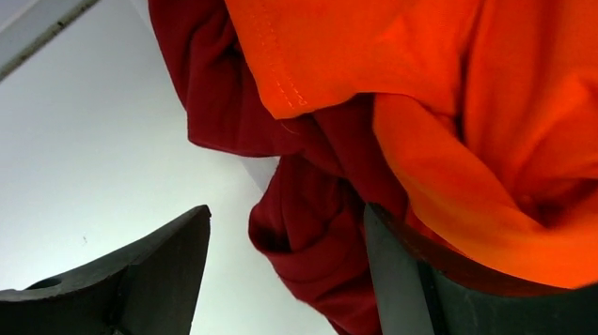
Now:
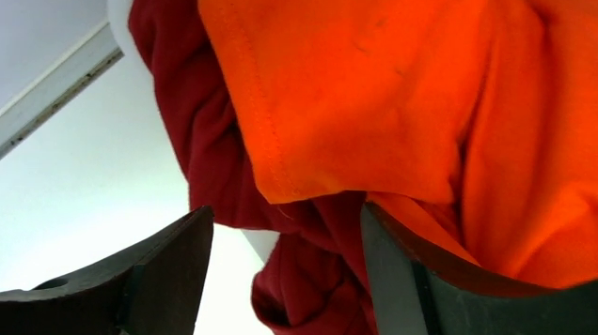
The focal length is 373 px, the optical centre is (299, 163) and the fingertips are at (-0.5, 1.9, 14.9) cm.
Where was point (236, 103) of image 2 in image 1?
[236, 21]
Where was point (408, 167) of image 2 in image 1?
[415, 71]
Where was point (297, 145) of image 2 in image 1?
[302, 59]
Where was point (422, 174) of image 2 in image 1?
[428, 77]
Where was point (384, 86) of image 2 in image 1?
out of view
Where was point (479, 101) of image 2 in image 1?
[479, 12]
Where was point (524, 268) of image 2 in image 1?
[526, 162]
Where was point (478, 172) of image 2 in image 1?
[478, 78]
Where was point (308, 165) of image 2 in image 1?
[315, 77]
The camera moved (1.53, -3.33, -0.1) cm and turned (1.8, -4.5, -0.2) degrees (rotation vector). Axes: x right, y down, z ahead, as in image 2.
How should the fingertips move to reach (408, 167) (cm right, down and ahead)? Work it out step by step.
In image 1: (415, 71)
Lens distortion: small
Without the rotation = (415, 71) rotated by (-1.8, 4.5, 0.2) degrees = (447, 81)
Disparity in y = 81 - 167 = -86 px
Pixels from centre = 81 - 163 = -82 px
Depth = (focal length × move down - pixels from centre × move ahead) / disparity = (373 × (-3.33) - (-82) × (-0.1)) / (-86) = (-1242.09 - 8.2) / (-86) = -1250.29 / (-86) = 14.5 cm
Right of the camera = (x - centre x) × depth / focal length = (408 - 299) × 14.5 / 373 = 4.2 cm
Down from the camera = (y - centre y) × depth / focal length = (167 - 163) × 14.5 / 373 = 0.2 cm
Offset = (right, down, depth) - fingertips = (4.2, 0.2, 14.5) - (-0.5, 1.9, 14.9) = (4.7, -1.7, -0.4) cm
Between the fingers? maybe
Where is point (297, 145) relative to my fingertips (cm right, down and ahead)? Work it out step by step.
In image 1: (302, 59)
Lens distortion: small
Without the rotation = (302, 59) rotated by (-1.8, 4.5, 0.2) degrees = (332, 71)
Disparity in y = 71 - 145 = -74 px
Pixels from centre = 71 - 163 = -92 px
Depth = (focal length × move down - pixels from centre × move ahead) / disparity = (373 × (-3.33) - (-92) × (-0.1)) / (-74) = (-1242.09 - 9.2) / (-74) = -1251.29 / (-74) = 16.9 cm
Right of the camera = (x - centre x) × depth / focal length = (297 - 299) × 16.9 / 373 = -0.1 cm
Down from the camera = (y - centre y) × depth / focal length = (145 - 163) × 16.9 / 373 = -0.8 cm
Offset = (right, down, depth) - fingertips = (-0.1, -0.8, 16.9) - (-0.5, 1.9, 14.9) = (0.4, -2.7, 2.0) cm
Between the fingers? no
